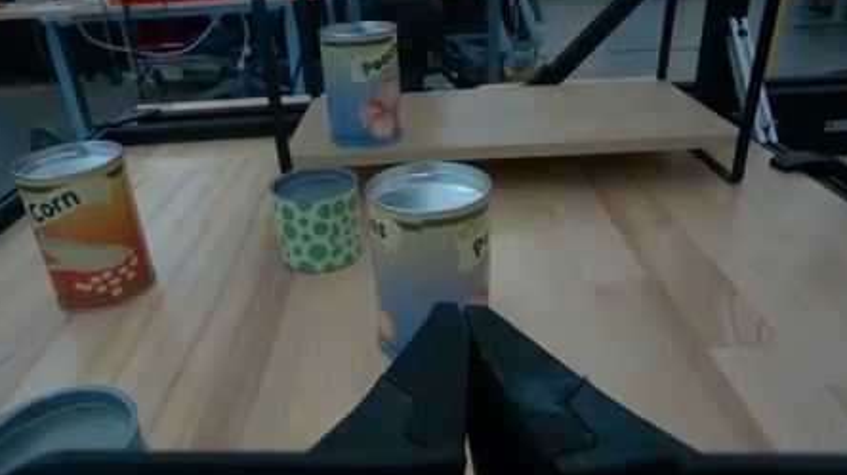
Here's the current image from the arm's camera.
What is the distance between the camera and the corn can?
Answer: 40.1 centimeters
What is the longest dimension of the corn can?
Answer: 11.5 centimeters
